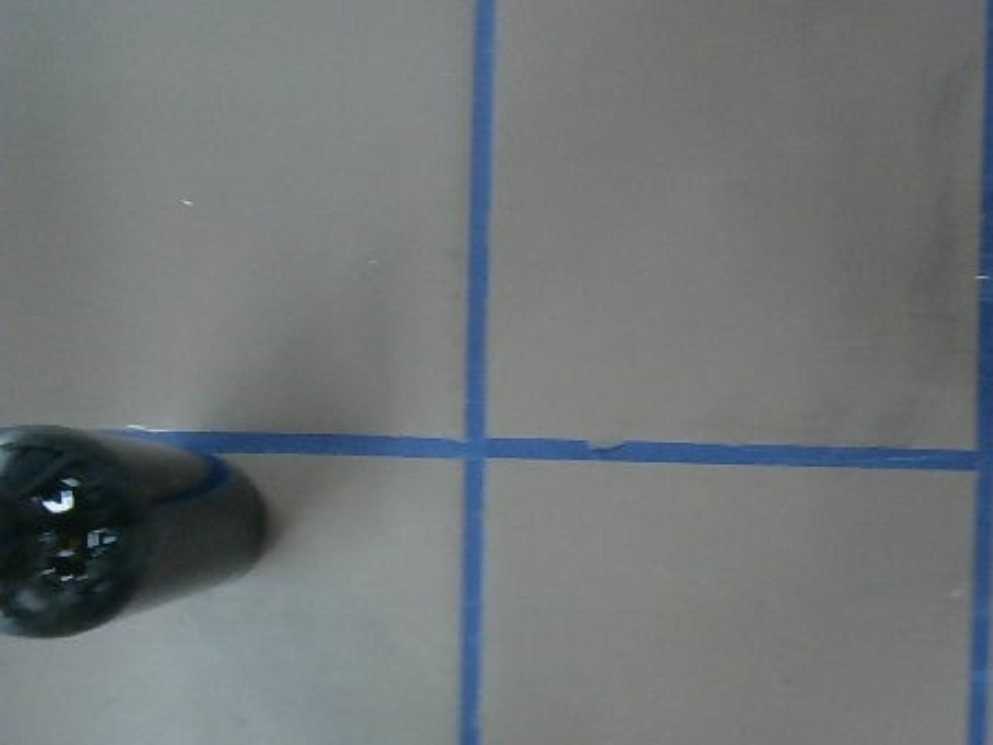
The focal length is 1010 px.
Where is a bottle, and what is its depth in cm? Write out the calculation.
Position in the image: (53, 531)
Edges: (53, 428), (53, 636)
Span in pixels = 636 − 428 = 208 px
Actual span ≈ 6.9 cm
Distance from the camera = focal length × actual span / span in pixels = 1010 × 6.9 / 208 = 33.5 cm
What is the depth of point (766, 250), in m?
0.481
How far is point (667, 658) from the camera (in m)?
0.488
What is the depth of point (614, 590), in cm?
48.7
